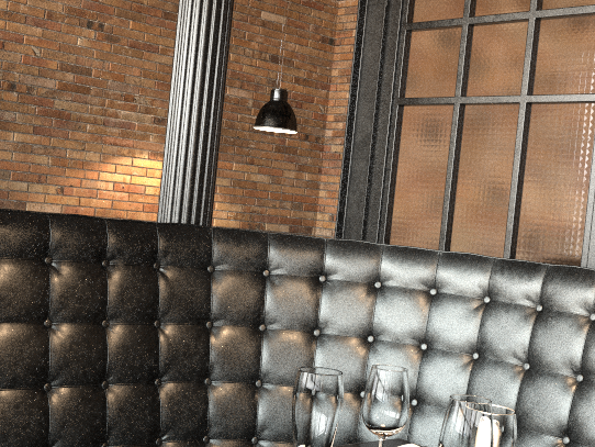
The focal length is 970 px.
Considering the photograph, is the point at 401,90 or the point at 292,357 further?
the point at 401,90

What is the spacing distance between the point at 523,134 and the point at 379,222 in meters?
0.76

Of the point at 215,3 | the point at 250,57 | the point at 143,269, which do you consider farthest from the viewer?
the point at 250,57

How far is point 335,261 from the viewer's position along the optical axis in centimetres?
312

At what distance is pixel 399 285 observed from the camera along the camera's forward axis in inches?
121

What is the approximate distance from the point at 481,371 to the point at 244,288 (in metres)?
0.78

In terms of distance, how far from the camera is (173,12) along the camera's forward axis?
814 centimetres

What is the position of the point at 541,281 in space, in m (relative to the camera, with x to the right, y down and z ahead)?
(0.71, 0.17, 2.81)

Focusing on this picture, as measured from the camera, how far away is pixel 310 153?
9186mm

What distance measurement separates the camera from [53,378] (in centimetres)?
271

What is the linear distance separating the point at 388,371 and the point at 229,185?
6842 millimetres

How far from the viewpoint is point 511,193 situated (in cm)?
346

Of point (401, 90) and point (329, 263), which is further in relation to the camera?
point (401, 90)

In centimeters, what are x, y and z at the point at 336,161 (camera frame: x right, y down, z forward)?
(37, -58, 915)

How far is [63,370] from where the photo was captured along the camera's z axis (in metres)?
2.72

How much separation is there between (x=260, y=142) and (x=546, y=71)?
5.56 m

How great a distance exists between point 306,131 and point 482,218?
5662mm

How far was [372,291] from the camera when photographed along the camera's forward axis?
10.2 ft

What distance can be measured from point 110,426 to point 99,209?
5.17 metres

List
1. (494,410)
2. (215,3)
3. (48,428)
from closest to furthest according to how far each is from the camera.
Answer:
1. (494,410)
2. (48,428)
3. (215,3)

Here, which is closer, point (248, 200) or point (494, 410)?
point (494, 410)

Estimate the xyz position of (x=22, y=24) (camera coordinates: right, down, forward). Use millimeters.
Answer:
(-2024, -1465, 7323)

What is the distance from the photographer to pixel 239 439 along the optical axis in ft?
9.84
